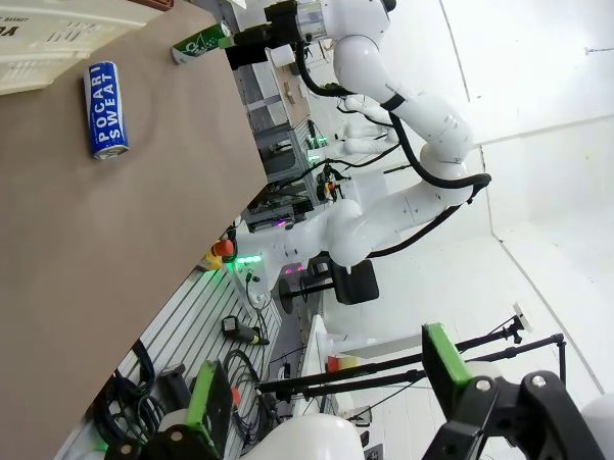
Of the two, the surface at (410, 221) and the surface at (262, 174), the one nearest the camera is the surface at (410, 221).
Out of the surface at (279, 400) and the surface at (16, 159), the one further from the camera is the surface at (279, 400).
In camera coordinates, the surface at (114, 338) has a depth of 0.405 meters.
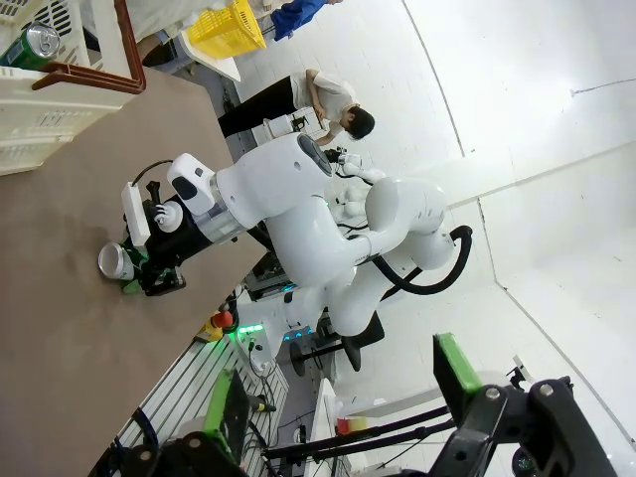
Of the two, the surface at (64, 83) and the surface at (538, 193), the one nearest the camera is the surface at (64, 83).
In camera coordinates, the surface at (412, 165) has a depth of 4.146 meters.
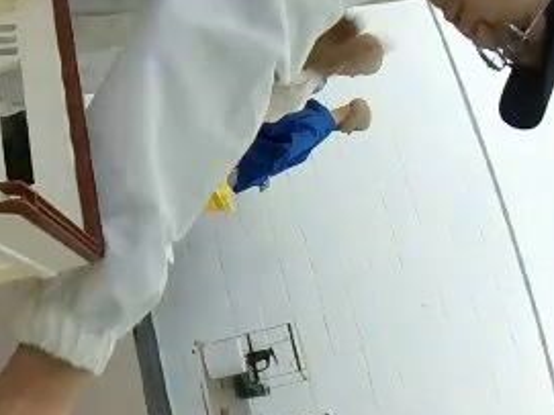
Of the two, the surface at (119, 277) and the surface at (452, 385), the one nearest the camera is the surface at (119, 277).
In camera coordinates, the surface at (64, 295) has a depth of 0.517 meters.
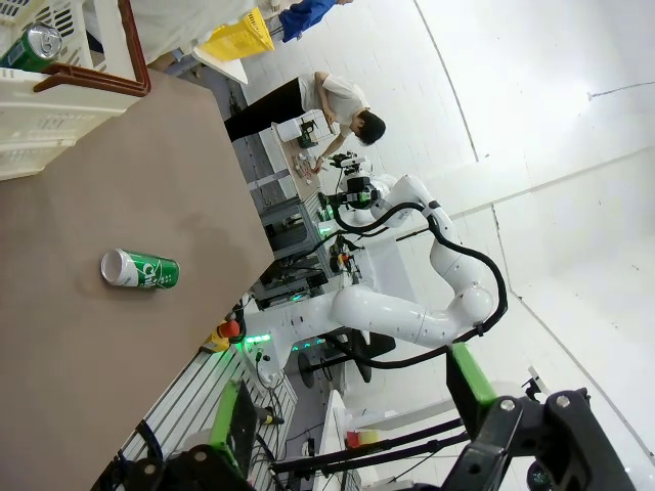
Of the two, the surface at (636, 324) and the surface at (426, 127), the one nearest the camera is the surface at (636, 324).
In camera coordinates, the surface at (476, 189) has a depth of 4.094 meters.
